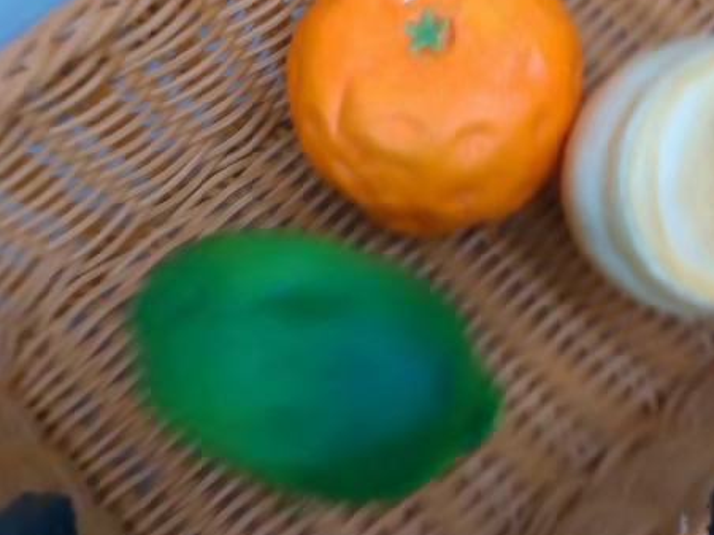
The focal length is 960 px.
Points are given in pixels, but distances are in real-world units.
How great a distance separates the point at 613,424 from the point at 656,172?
0.077 m

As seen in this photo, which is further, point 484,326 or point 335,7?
point 484,326

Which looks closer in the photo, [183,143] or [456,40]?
[456,40]

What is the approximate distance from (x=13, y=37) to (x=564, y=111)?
0.547 feet

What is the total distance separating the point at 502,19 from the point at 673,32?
0.084 metres

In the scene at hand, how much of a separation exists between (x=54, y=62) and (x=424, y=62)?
86 mm

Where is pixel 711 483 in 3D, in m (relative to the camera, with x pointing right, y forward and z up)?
(0.072, 0.195, -0.044)

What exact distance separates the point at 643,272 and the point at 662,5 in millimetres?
104

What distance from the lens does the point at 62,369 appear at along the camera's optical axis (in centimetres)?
26.3

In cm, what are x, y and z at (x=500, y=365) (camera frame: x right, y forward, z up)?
(3.8, 25.7, -2.6)

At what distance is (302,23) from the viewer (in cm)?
23.0

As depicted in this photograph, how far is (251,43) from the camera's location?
0.258 meters

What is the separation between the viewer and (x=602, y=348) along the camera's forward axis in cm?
25.6

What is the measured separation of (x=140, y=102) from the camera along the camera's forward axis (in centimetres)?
24.8

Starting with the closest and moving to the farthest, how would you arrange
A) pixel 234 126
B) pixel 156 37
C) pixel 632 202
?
1. pixel 632 202
2. pixel 156 37
3. pixel 234 126

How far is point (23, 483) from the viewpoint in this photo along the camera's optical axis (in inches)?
9.25

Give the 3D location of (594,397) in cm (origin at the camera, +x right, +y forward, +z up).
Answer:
(6.2, 25.2, -3.4)

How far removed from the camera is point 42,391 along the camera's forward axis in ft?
0.862

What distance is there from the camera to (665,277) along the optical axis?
208 millimetres

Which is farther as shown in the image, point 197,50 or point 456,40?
point 197,50

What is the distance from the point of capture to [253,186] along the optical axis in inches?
10.73

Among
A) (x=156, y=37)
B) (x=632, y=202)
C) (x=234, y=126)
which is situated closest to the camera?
(x=632, y=202)

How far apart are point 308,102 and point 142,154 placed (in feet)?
0.192
